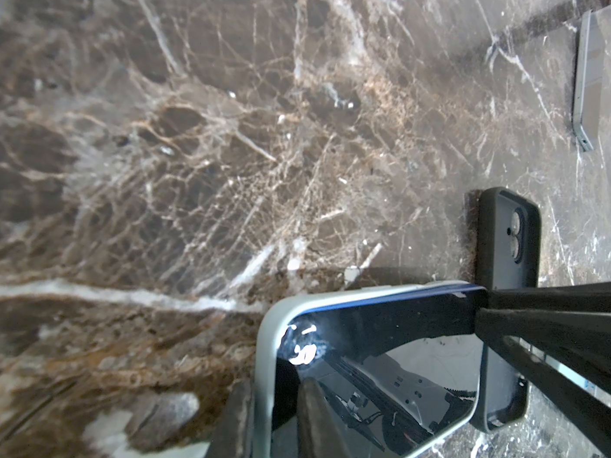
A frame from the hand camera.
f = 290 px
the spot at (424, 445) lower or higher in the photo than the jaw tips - Lower
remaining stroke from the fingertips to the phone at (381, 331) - 2.8 centimetres
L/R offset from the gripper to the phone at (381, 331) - Right: 4.5 centimetres
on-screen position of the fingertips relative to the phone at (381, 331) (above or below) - Below
